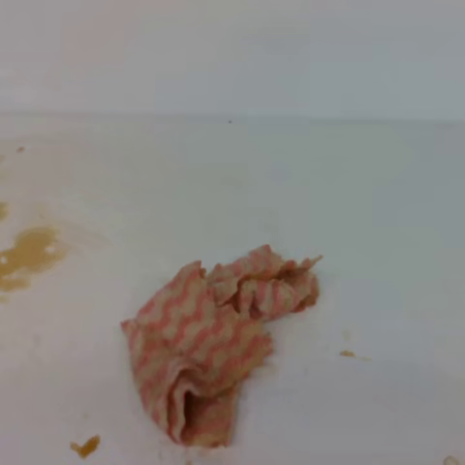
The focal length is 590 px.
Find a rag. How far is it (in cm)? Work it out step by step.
Pixel: (208, 343)
Edge pixels: (155, 294), (264, 361)
Size in the image = sqrt((264 - 155)^2 + (361 - 294)^2) = 128 px
True size ≈ 8.0 cm
Depth = focal length * true size / size in the image = 590 * 8.0 / 128 = 36.9 cm
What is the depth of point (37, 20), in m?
0.600
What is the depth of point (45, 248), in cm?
45.0
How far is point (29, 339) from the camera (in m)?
0.371
